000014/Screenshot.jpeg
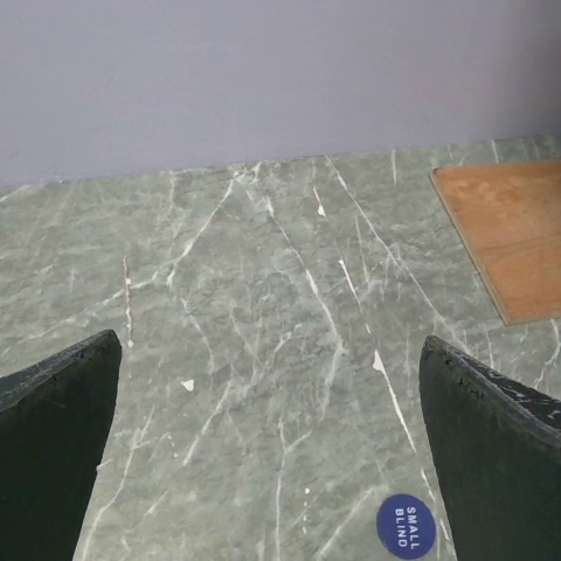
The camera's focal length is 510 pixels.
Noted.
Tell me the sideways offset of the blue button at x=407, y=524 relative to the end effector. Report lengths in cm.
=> right 10.0 cm
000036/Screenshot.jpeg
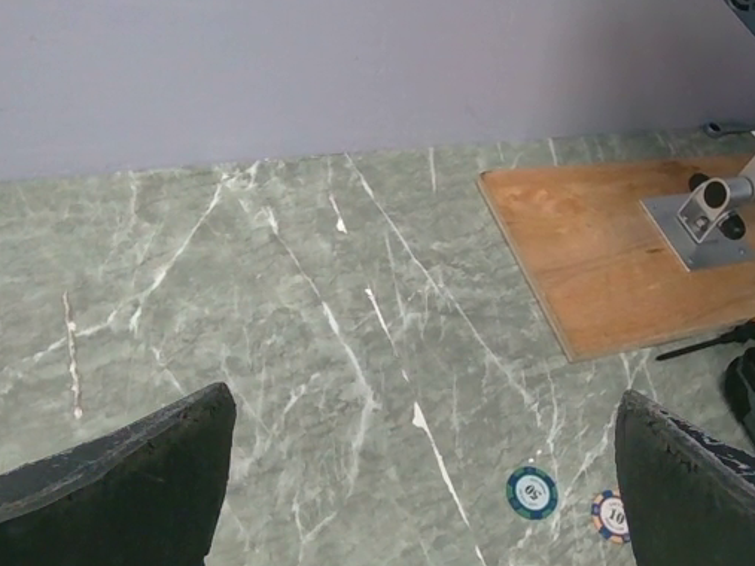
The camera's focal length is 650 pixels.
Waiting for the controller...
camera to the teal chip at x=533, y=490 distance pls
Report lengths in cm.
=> 47.6 cm
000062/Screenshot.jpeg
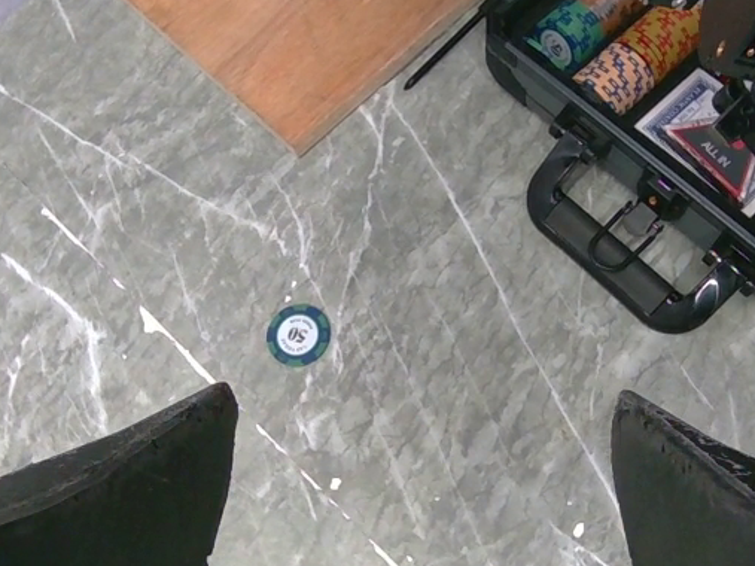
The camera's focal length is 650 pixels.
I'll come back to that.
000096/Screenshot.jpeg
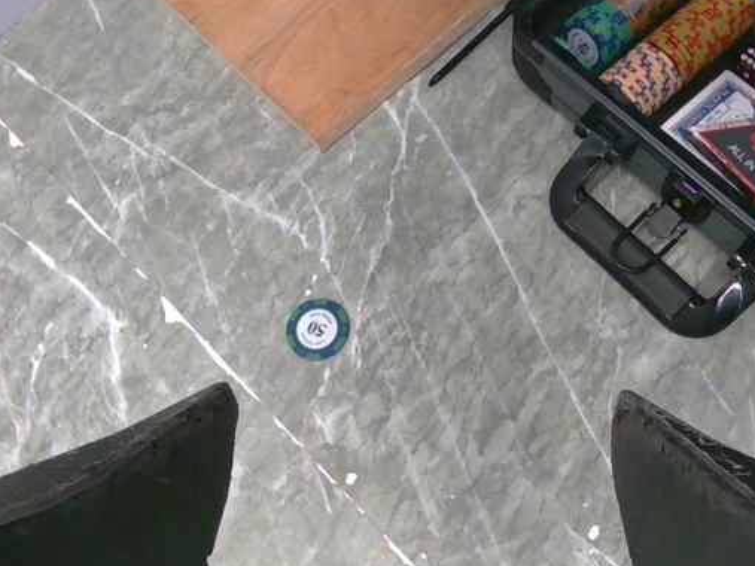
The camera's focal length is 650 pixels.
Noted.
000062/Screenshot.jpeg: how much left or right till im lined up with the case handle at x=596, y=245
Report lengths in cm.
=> right 9.3 cm
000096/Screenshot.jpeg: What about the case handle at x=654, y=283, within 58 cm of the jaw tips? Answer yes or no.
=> yes
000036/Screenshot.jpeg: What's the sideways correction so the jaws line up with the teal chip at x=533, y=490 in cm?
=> right 6.7 cm
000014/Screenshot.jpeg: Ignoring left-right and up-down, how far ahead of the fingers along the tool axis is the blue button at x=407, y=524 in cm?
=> 2.5 cm
